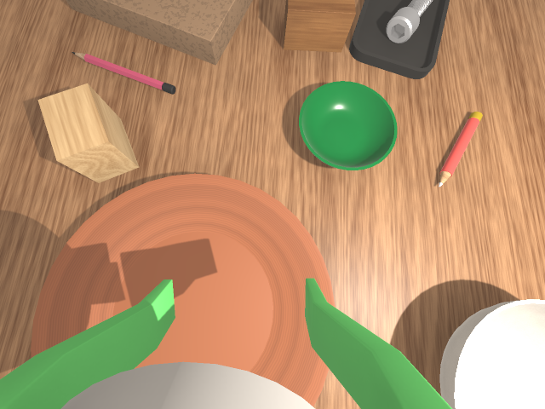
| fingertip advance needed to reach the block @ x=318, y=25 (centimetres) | 17.8 |
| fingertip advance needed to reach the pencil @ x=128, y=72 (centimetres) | 17.6 |
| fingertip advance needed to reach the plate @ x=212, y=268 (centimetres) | 9.9 |
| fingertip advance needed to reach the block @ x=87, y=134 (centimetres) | 9.1 |
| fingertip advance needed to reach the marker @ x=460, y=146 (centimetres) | 15.3 |
